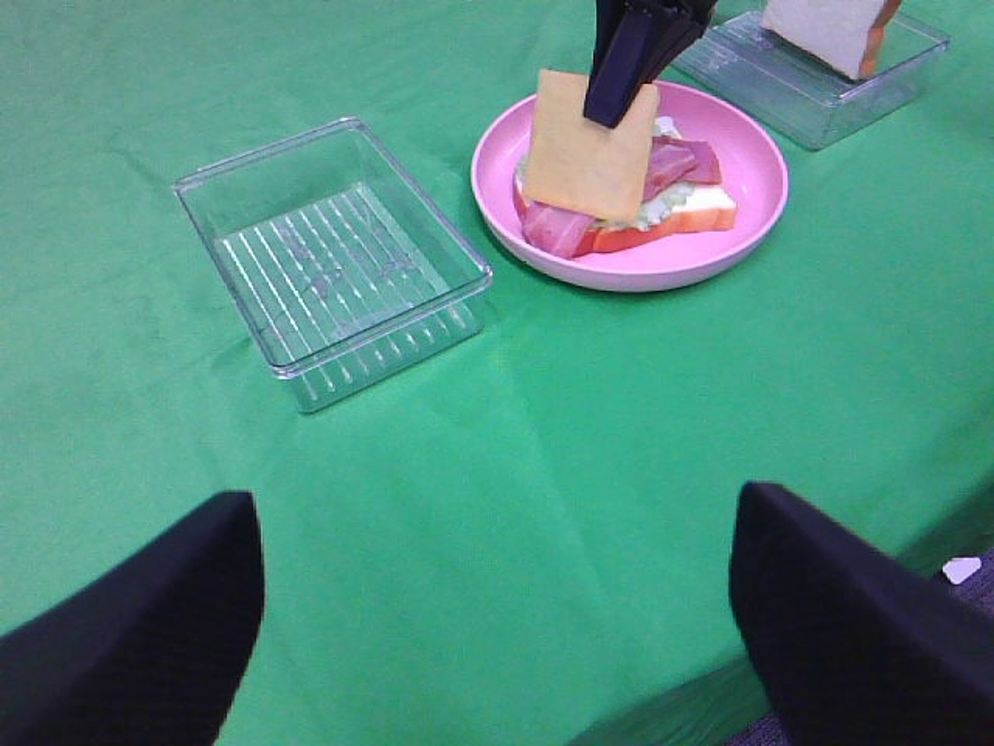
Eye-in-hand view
> fingers to the cheese slice @ (x=584, y=167) how far
Reply in plain English.
The cheese slice @ (x=584, y=167) is 388 mm away.
> Forward gap along the gripper's pointing direction between gripper tips and the pink plate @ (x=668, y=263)? Reply in plain English.
378 mm in the pointing direction.
> In which direction and by how much should the end effector translate sideways to align with the pink plate? Reply in plain English.
119 mm to the right, approximately.
